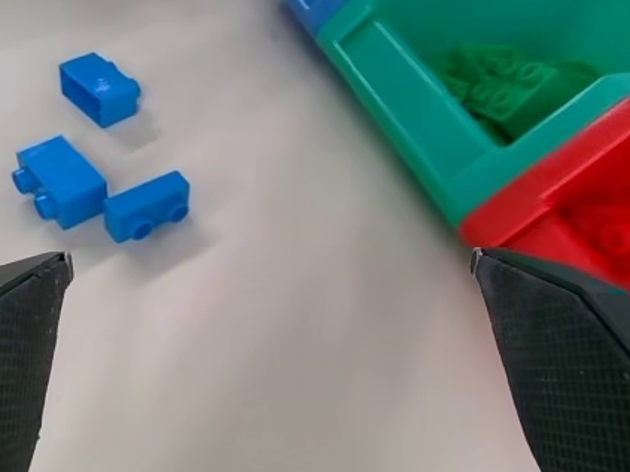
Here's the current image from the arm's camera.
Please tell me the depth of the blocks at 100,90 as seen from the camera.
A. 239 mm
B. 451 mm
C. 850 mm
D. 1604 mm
A.
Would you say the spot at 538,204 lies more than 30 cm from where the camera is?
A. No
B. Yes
A.
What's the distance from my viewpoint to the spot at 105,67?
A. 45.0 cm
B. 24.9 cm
B.
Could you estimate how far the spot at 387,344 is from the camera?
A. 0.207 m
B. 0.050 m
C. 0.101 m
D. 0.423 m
A.
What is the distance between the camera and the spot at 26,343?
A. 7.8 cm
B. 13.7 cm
A.
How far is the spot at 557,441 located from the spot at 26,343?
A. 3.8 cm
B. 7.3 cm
B.
